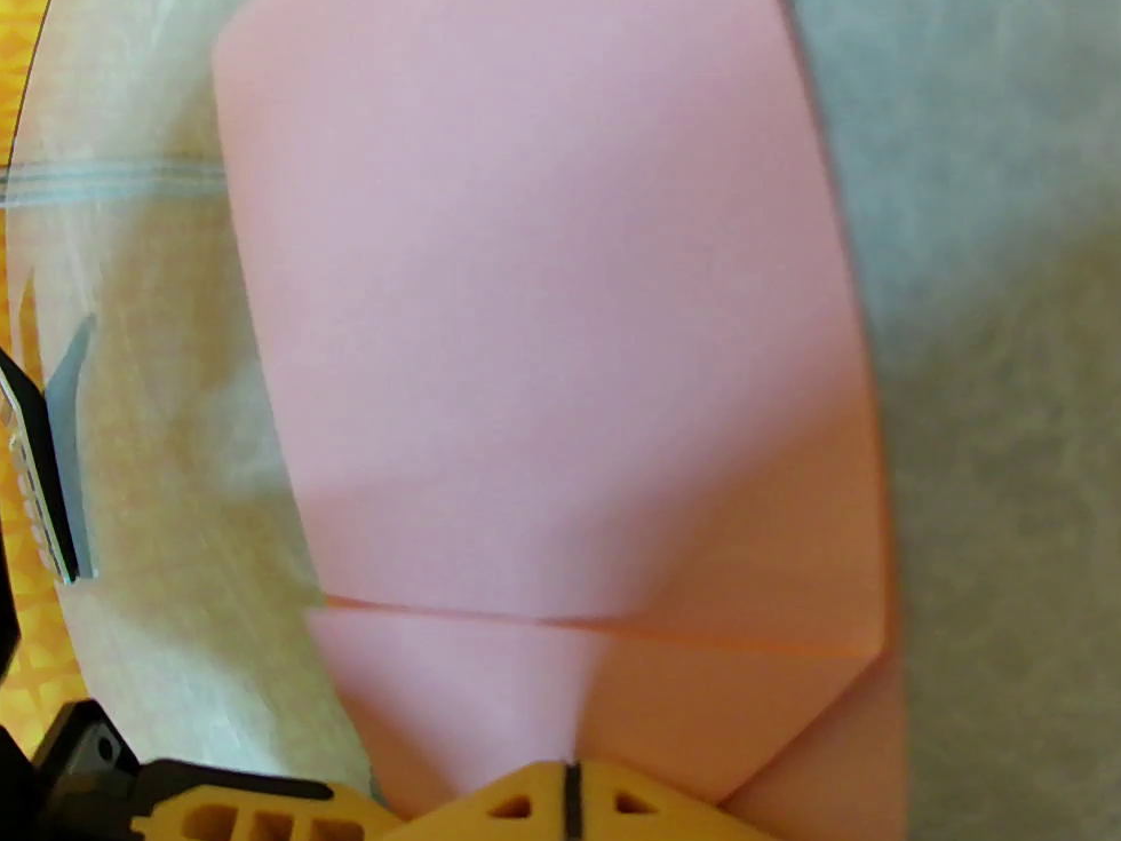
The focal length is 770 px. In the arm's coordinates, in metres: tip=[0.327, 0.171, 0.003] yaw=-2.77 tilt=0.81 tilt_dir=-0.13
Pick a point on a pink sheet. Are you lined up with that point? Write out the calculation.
Pink sheet: pixel (534, 216)
Going straight down, the gripper lands at: (586, 766)
Offset right in the picture ≈ -0.005 m
Offset up in the picture ≈ 0.068 m
Picture right, in the arm's axes = (cos(yaw), sin(yaw)) = (cos(-2.77), sin(-2.77)) = (-0.932, -0.363)
Picture up, in the arm's axes = (-sin(yaw), cos(yaw)) = (0.363, -0.932)
Move = offset right * picture right + offset up * picture up = -0.005 * (-0.932, -0.363) + 0.068 * (0.363, -0.932) = (0.029, -0.062) m
Target = tip + move = (0.327, 0.171) + (0.029, -0.062) = (0.356, 0.109) m
Distance to move = sqrt(0.029^2 + (-0.062)^2) = 0.068 m
Lined up (within 0.02 m)? 0.068 >= 0.02, so no
